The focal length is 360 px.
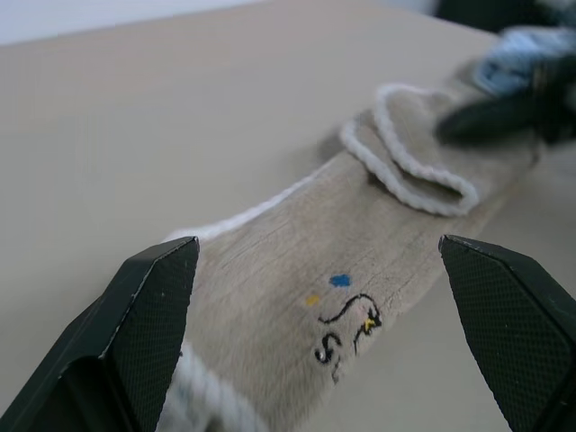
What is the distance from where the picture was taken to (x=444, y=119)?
255mm

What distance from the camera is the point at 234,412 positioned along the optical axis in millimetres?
132

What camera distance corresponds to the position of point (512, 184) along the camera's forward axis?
25.3cm

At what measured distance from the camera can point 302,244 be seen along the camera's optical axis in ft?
0.627

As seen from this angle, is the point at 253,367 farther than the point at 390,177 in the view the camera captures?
No

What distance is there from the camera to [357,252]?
19.2 centimetres

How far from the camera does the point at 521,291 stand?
0.225 ft

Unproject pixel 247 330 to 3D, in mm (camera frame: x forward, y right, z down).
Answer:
(155, -18, 50)

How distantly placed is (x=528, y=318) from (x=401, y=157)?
17.6 centimetres

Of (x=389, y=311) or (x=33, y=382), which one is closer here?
(x=33, y=382)

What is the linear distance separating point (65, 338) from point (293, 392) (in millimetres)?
100

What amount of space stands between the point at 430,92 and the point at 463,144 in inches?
2.47

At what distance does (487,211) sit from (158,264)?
0.725 feet

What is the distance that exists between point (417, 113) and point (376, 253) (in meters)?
0.123

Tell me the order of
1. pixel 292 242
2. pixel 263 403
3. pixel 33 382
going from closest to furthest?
pixel 33 382 < pixel 263 403 < pixel 292 242

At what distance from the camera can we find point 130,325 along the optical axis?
0.063 metres

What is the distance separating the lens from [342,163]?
0.239 meters

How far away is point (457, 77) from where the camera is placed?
41.1 cm

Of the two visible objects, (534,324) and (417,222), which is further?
(417,222)

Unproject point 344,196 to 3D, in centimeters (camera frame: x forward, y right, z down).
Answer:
(22.4, 3.5, -1.3)

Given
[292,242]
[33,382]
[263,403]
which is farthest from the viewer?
[292,242]

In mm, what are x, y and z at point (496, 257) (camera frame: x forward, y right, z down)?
(79, 47, 9)

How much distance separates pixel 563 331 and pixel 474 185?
192mm
